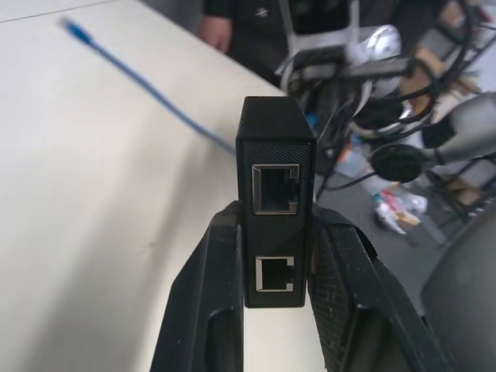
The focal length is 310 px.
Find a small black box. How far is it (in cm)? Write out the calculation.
Pixel: (274, 141)
Edge pixels: (241, 202), (311, 202)
Apparent span = 311 - 241 = 70 px
True span ≈ 1.9 cm
Depth = focal length × true span / apparent span = 310 × 1.9 / 70 = 8.4 cm
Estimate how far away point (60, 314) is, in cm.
15.7
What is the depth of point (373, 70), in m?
0.188
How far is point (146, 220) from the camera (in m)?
0.234
